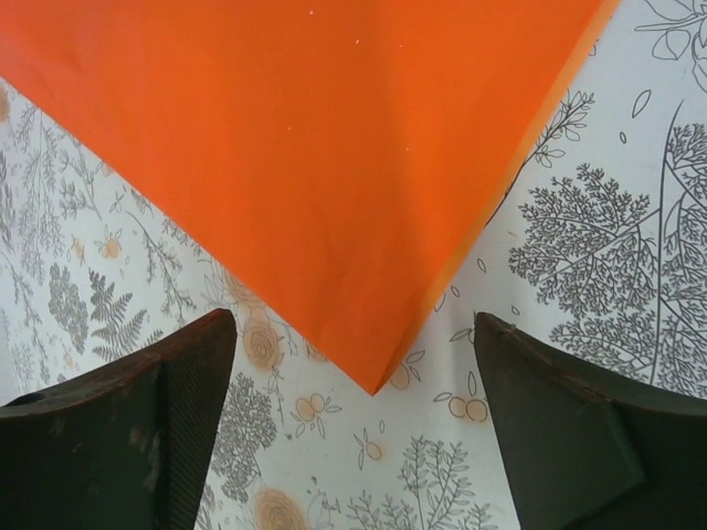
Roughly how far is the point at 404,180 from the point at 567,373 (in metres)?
0.11

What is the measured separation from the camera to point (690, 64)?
0.432 ft

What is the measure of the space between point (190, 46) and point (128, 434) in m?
0.23

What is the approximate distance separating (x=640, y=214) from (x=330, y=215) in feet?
0.40

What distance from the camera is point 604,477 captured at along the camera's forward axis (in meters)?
0.07

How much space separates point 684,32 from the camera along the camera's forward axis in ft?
0.43

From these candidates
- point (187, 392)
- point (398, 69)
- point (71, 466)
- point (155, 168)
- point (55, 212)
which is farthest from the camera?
point (55, 212)

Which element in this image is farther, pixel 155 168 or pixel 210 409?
pixel 155 168

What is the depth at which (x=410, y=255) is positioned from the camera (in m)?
0.19

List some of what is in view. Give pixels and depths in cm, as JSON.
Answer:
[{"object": "paper", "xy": [333, 166], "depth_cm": 20.0}]

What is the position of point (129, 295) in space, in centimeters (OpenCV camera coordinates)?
(-15.2, 2.0, 29.8)

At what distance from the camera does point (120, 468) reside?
7.8cm

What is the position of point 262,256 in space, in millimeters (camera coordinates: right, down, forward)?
(-46, -5, 229)

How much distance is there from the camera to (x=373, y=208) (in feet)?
0.63

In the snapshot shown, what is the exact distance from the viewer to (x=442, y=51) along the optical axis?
0.554ft

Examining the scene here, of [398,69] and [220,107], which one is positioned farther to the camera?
[220,107]

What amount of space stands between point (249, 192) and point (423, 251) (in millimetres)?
101

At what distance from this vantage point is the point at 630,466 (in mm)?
64
